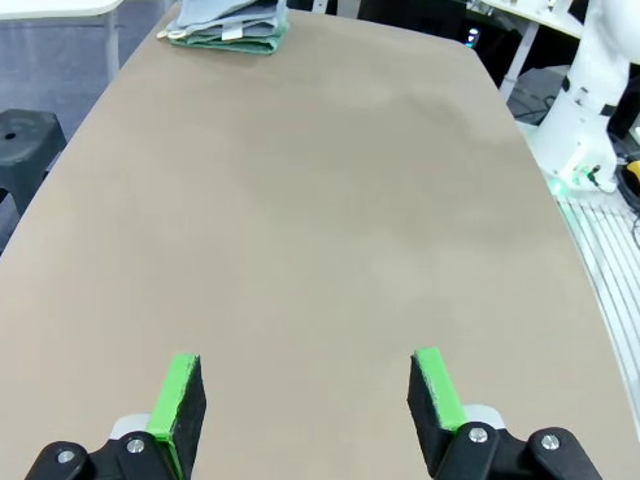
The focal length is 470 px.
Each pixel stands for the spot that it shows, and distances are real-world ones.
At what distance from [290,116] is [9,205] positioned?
53.56 inches

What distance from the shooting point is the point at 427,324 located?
396 millimetres

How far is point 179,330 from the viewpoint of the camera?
350mm

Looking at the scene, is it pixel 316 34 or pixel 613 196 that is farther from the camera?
pixel 613 196

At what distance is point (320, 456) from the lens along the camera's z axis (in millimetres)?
303

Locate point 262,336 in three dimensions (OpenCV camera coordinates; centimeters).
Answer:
(-4.4, 7.6, 36.1)

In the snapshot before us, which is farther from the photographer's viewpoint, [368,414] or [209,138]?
[209,138]

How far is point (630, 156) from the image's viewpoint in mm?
942

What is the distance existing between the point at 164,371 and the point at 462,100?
0.600 m

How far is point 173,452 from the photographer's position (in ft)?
0.327

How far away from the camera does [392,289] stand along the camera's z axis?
0.417m

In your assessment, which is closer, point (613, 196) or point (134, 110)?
point (134, 110)

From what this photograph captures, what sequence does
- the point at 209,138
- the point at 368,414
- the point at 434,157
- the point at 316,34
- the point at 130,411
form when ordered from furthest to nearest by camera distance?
1. the point at 316,34
2. the point at 434,157
3. the point at 209,138
4. the point at 368,414
5. the point at 130,411

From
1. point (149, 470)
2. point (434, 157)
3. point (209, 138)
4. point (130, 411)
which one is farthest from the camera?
point (434, 157)

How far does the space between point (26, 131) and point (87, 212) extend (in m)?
1.033

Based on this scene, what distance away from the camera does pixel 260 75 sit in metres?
0.640

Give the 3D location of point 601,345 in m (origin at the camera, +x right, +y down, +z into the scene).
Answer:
(0.289, 0.107, 0.414)

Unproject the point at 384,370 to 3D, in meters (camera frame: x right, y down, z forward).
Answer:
(0.051, 0.103, 0.360)

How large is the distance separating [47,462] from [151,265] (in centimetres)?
31.7

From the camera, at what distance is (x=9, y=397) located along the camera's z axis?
0.279m

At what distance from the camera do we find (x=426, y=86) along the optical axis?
0.710m

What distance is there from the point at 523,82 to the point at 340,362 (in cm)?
306.8

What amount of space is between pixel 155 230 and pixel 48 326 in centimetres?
13.3
